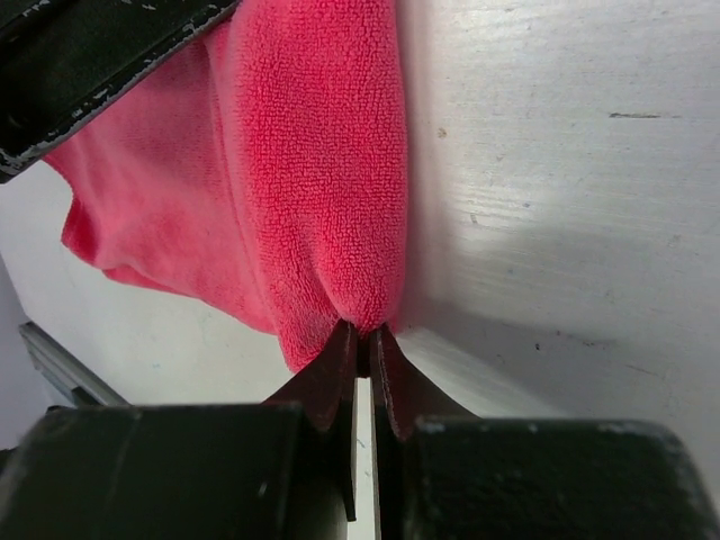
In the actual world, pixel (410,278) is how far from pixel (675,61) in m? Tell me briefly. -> Roughly 0.091 m.
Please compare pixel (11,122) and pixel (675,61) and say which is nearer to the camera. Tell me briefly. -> Should be pixel (675,61).
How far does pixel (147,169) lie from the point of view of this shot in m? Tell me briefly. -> Close to 0.199 m.
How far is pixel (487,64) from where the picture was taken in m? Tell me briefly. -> Estimated at 0.112 m.
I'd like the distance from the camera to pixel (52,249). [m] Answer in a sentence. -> The camera is 0.415 m from pixel (52,249).
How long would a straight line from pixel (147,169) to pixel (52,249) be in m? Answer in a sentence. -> I get 0.295 m.
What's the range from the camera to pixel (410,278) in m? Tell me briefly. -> Looks like 0.152 m.
